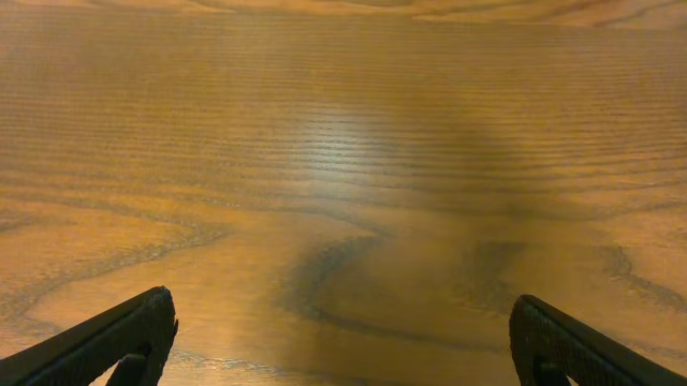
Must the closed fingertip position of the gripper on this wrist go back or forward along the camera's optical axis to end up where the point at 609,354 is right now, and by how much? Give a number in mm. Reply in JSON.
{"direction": "back", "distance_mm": 33}

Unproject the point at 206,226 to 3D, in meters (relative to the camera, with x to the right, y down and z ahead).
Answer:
(-0.074, 0.019, 0.192)

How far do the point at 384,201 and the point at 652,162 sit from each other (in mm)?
171

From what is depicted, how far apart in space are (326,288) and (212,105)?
141 millimetres

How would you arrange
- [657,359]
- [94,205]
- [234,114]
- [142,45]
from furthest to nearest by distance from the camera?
[142,45] > [234,114] > [94,205] > [657,359]

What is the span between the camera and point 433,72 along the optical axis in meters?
0.245

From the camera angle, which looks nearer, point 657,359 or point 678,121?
point 657,359

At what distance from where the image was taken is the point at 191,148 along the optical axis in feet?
0.701

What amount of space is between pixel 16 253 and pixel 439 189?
233 millimetres

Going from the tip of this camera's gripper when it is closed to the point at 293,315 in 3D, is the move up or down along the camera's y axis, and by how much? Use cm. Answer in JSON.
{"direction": "down", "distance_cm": 2.7}

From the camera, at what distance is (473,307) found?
175 mm

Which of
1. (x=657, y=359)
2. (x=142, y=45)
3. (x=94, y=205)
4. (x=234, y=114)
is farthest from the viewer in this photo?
(x=142, y=45)

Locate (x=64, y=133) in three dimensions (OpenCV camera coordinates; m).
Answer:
(-0.173, -0.037, 0.217)

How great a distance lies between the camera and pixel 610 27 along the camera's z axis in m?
0.269

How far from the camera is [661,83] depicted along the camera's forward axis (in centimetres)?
24.4

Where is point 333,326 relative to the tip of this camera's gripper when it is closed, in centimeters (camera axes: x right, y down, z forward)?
(-0.3, 3.1, 7.6)

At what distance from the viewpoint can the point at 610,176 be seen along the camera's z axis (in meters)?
0.210

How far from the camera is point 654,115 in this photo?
231 millimetres

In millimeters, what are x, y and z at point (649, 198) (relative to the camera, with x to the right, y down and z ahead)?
(183, 4, 204)

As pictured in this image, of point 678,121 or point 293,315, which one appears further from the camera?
point 678,121

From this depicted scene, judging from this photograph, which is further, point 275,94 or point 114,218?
point 275,94

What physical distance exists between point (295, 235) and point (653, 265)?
0.194 m

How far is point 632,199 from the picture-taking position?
0.204 m

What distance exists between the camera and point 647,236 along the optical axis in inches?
7.62

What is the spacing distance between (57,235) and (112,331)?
158 mm

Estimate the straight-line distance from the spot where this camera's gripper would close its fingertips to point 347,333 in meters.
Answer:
0.082

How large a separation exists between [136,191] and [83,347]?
0.156 m
